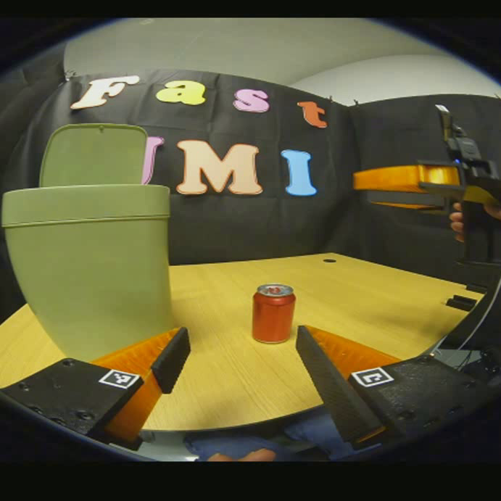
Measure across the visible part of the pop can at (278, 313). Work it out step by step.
True size ≈ 6.0 cm
Opposite edges: (252, 312), (293, 315)
Size in pixels = √((293 − 252)² + (315 − 312)²) = 41 px
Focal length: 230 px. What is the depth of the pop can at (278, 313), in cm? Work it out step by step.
Depth = focal length × true size / size in pixels = 230 × 6.0 / 41 = 33.7 cm
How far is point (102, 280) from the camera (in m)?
0.20
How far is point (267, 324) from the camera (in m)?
0.31
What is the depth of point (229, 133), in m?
0.86
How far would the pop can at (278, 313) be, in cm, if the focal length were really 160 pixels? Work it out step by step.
Depth = focal length × true size / size in pixels = 160 × 6.0 / 41 = 23.4 cm
